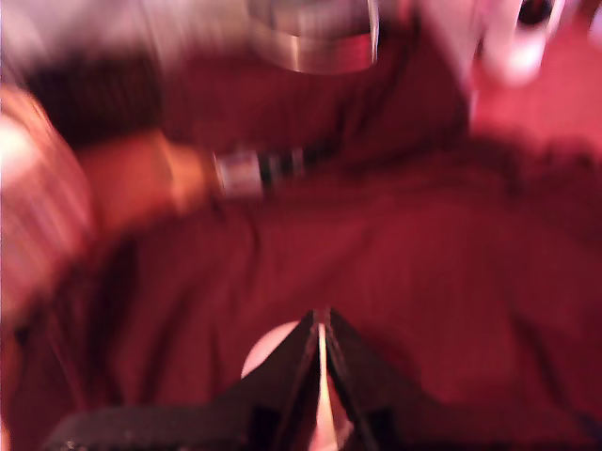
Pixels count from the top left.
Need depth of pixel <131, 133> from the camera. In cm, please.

I'd say 53.0 cm.

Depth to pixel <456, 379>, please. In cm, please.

It's roughly 35.8 cm from the lens.

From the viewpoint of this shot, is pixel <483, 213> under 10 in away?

no

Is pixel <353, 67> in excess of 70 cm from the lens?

no

